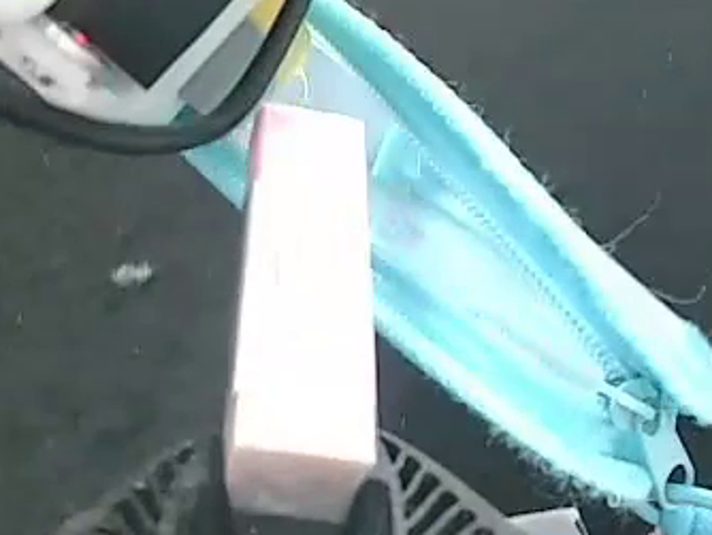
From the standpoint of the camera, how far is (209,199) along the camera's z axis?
0.335m

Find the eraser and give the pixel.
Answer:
(303, 305)

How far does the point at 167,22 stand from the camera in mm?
147

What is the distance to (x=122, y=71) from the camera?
0.148 metres

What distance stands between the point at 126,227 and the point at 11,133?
0.185 ft

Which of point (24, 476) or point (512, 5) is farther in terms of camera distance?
point (512, 5)

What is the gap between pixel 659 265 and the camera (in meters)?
0.358

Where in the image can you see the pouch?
(504, 314)

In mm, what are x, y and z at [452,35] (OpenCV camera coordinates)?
(42, -99, 417)

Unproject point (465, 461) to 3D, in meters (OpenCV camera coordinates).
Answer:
(0.034, 0.061, 0.302)

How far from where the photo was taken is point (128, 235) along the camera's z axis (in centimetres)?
31.9

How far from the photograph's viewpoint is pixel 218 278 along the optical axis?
316mm

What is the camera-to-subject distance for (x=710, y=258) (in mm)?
365

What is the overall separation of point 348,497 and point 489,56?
31.9cm

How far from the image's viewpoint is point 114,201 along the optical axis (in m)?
0.326

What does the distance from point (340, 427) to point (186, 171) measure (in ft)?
0.766

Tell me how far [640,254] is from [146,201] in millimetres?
180
